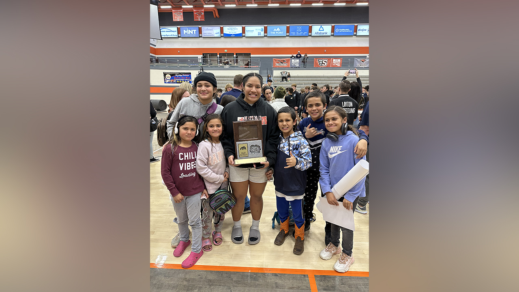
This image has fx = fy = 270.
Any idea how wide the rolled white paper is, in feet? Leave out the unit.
0.4

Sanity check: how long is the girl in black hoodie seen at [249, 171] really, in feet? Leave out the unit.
5.6

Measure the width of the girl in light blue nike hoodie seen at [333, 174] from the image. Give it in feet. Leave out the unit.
1.3

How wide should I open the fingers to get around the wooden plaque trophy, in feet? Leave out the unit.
0.8

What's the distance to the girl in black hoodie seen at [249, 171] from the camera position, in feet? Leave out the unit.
9.1

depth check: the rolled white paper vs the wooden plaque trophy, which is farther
wooden plaque trophy

